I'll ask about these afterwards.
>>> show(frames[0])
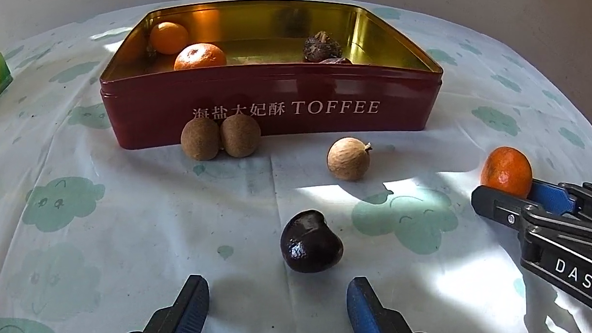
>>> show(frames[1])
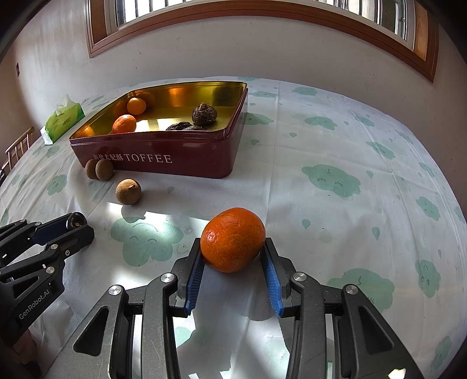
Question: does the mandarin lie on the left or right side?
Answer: Left

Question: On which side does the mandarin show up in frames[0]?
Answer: Right

